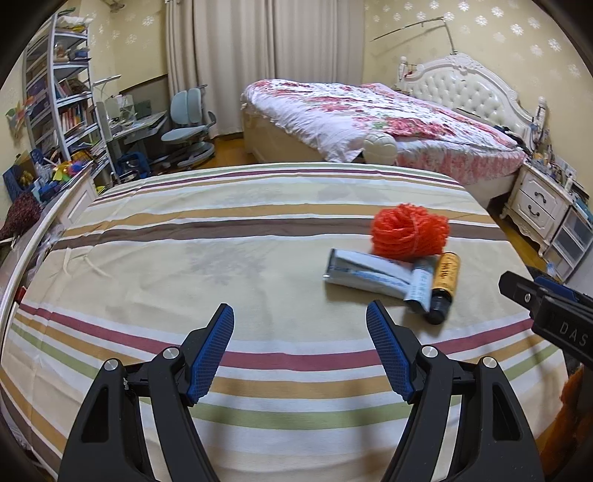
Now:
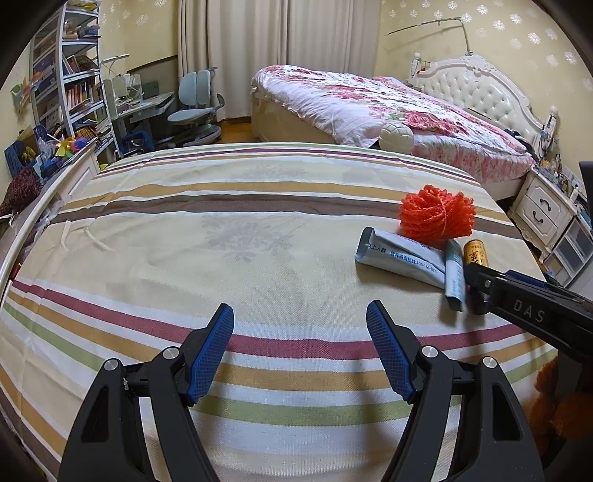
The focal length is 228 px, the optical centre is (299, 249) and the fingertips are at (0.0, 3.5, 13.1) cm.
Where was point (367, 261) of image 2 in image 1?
[332, 280]
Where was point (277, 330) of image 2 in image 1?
[247, 345]
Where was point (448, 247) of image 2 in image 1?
[419, 261]
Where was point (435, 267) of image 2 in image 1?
[403, 282]
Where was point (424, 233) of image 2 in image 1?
[394, 252]
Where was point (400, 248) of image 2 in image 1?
[364, 267]
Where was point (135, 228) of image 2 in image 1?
[128, 255]
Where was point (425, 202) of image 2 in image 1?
[397, 222]
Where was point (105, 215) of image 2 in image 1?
[102, 243]
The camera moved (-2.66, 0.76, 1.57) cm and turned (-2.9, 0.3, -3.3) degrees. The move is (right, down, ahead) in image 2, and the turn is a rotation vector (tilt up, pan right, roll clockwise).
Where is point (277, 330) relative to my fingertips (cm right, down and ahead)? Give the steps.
Match in image 1: (247, 345)
Lens distortion: too large to triangulate
Depth by eye ≈ 13.3 cm
Right of the camera ≈ -1.4 cm
Down from the camera ≈ 5.0 cm
From the fingertips = (right, down, depth) - fingertips = (-1.4, 5.0, 13.3) - (0.0, 3.5, 13.1) = (-1.4, 1.5, 0.2) cm
Between the fingers? maybe
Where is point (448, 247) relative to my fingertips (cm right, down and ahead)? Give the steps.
Match in image 1: (419, 261)
Lens distortion: too large to triangulate
Depth by eye ≈ 16.8 cm
Right of the camera ≈ 13.0 cm
Down from the camera ≈ -0.1 cm
From the fingertips = (right, down, depth) - fingertips = (13.0, -0.1, 16.8) - (0.0, 3.5, 13.1) = (13.0, -3.6, 3.7) cm
Between the fingers? no
